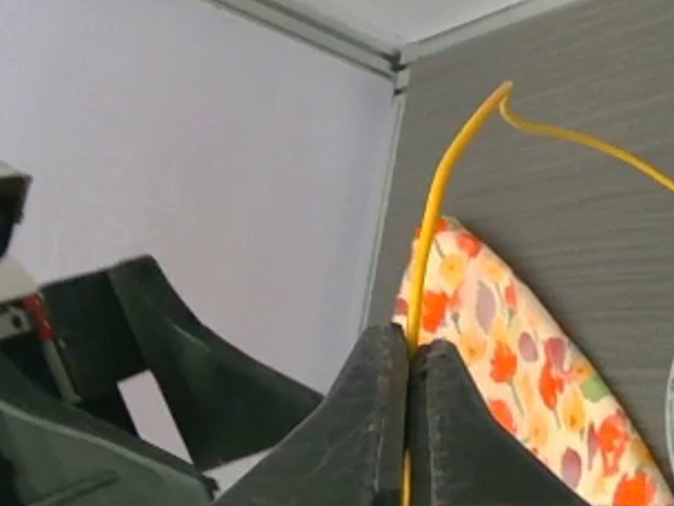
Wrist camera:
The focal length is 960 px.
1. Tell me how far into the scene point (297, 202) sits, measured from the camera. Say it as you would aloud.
one hundred five centimetres
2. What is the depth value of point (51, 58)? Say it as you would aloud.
ninety-one centimetres
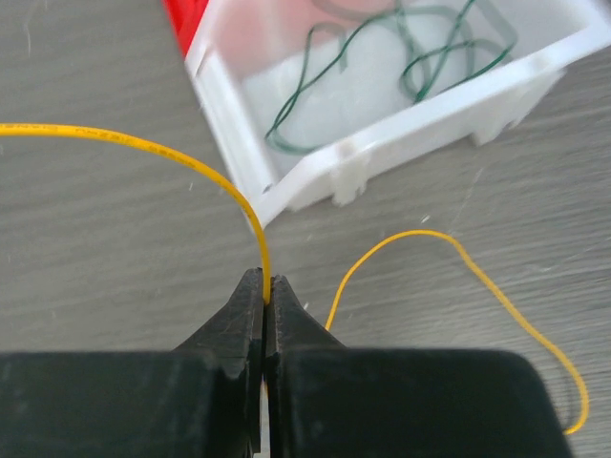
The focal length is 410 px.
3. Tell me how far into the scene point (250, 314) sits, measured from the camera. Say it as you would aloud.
ten centimetres
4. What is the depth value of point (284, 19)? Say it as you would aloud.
twenty-four centimetres
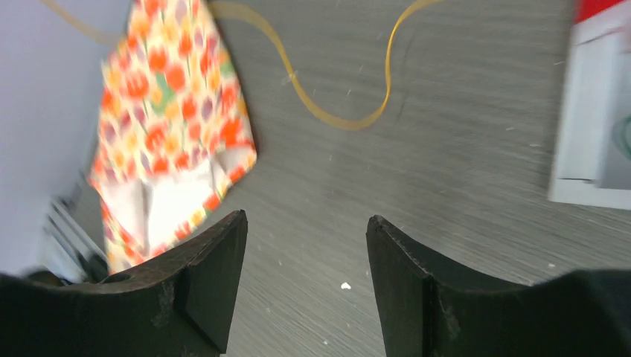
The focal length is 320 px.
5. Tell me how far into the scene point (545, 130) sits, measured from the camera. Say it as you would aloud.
twenty-four centimetres
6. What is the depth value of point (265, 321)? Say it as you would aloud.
thirty-seven centimetres
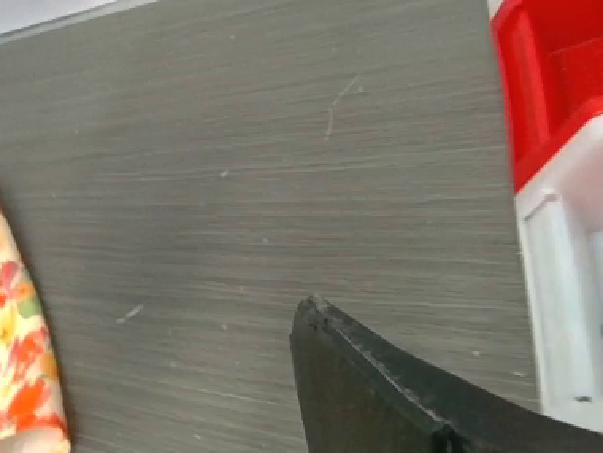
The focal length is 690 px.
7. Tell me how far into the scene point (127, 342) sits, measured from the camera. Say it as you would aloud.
forty-seven centimetres
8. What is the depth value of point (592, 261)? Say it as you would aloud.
thirty-six centimetres
